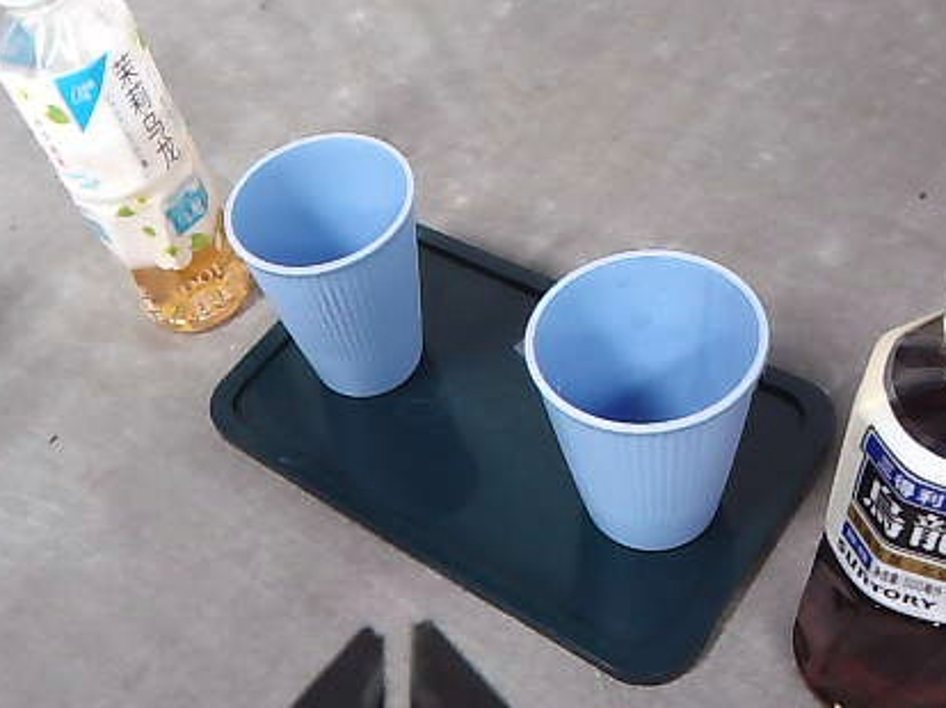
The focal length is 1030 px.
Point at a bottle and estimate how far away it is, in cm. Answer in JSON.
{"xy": [71, 62], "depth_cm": 42.1}
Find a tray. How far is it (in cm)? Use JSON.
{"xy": [449, 462], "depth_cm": 47.7}
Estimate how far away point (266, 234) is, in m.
0.47
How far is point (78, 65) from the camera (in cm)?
42.2
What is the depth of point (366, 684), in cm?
10.4
